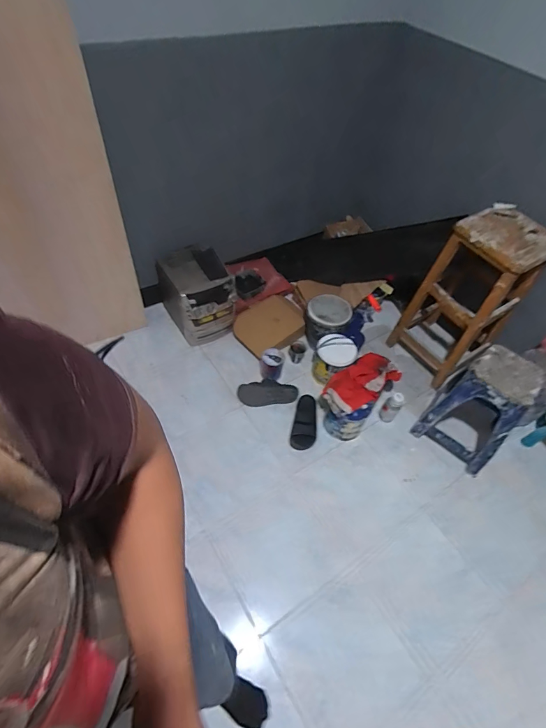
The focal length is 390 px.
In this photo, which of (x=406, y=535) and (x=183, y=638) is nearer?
(x=183, y=638)

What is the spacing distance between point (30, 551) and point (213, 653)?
0.67 m

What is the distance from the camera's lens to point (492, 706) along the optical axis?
1.26 m

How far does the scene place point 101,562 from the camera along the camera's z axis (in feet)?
1.31

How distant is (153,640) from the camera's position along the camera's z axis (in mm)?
392

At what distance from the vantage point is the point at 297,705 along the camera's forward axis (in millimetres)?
1222

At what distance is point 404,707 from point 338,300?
158.7cm

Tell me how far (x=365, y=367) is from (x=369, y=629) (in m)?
0.99

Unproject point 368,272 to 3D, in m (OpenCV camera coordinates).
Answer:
(0.528, -0.509, 2.159)

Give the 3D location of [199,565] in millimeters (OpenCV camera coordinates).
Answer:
(-274, 748, 1446)

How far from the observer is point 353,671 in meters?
1.31

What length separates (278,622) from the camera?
53.27 inches

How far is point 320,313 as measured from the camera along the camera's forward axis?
2.00 m

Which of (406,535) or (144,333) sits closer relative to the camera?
(406,535)

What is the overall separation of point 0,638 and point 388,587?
1563 mm

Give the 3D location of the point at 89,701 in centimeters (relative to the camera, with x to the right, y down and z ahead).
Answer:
(-15.7, 28.9, 33.5)

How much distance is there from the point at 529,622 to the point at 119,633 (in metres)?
1.62

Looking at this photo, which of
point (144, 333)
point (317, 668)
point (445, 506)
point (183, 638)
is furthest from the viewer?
point (144, 333)

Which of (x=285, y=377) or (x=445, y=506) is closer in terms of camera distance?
(x=445, y=506)

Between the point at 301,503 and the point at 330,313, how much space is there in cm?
93.2

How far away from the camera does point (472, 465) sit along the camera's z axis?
67.30 inches

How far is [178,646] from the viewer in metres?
0.40

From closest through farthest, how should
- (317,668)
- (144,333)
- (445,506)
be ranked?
(317,668), (445,506), (144,333)
